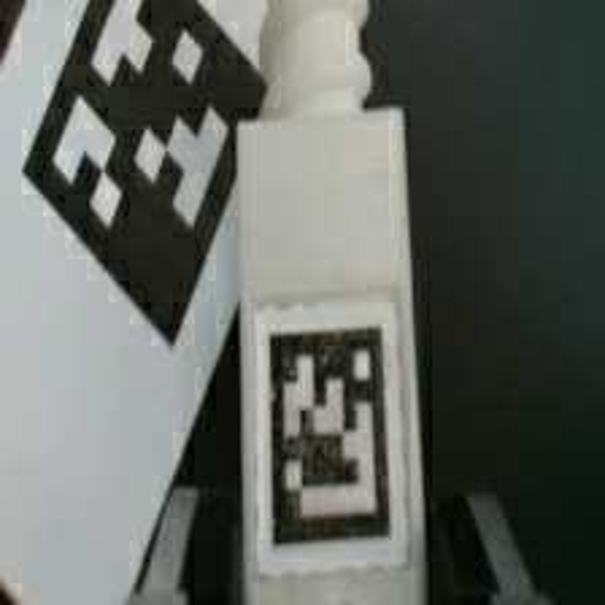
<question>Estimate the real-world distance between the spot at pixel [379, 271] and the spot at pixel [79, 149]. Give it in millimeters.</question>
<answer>Around 88 mm.</answer>
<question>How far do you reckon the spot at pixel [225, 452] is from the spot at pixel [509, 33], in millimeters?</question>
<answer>roughly 102 mm</answer>
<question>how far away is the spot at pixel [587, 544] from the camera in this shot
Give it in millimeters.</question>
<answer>It's 117 mm away.</answer>
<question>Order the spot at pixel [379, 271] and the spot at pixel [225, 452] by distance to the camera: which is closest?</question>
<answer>The spot at pixel [379, 271] is in front.</answer>
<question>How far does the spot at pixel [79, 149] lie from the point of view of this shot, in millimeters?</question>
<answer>Roughly 115 mm.</answer>
